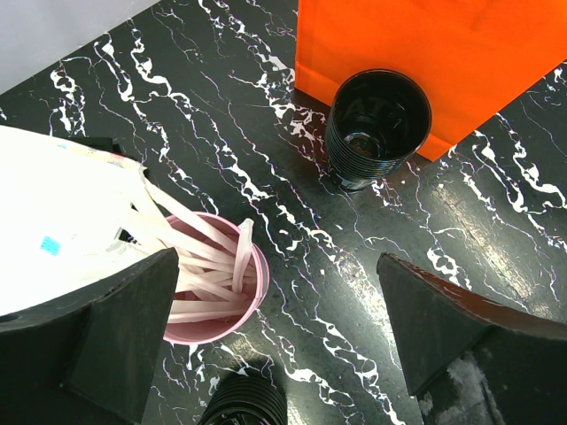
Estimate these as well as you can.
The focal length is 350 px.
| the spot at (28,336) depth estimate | 6.1 cm |
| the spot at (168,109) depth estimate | 46.2 cm |
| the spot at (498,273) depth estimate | 42.4 cm |
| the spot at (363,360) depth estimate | 40.5 cm |
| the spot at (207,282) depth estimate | 31.9 cm |
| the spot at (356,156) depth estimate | 30.2 cm |
